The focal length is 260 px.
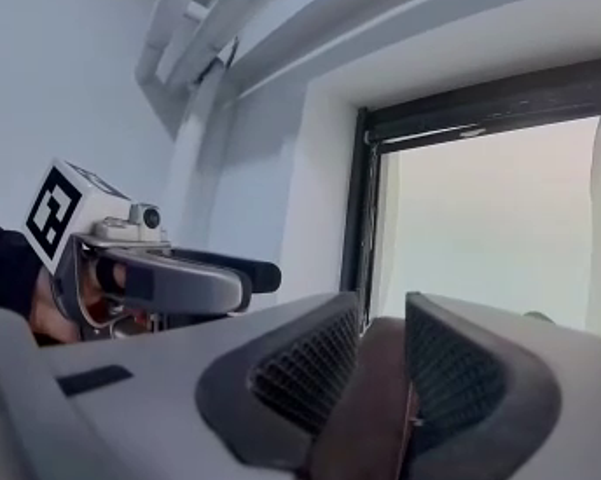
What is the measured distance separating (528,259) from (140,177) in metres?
1.833

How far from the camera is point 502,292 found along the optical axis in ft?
1.994

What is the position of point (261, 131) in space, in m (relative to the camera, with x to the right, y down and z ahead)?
(-0.174, -0.427, 1.031)

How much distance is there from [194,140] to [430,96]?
1.032m

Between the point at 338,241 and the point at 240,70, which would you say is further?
the point at 240,70

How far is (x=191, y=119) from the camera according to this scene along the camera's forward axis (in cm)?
115.5

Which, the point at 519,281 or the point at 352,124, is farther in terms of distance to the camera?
the point at 352,124

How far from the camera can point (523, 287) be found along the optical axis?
1.835 feet

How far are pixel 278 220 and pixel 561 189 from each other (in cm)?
81.5

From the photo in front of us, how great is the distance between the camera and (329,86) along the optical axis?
2.552 ft

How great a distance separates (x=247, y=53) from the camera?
1.005m

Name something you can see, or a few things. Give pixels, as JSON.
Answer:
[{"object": "jacket", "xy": [355, 473]}]

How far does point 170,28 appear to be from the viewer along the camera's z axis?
2.761ft

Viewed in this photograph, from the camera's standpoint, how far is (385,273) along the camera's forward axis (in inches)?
36.52

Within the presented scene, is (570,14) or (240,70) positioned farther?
(240,70)

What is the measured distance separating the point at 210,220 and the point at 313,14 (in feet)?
3.466

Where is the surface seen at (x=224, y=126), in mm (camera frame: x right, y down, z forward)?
(-435, -587, 1369)

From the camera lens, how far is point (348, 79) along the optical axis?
71.3 cm
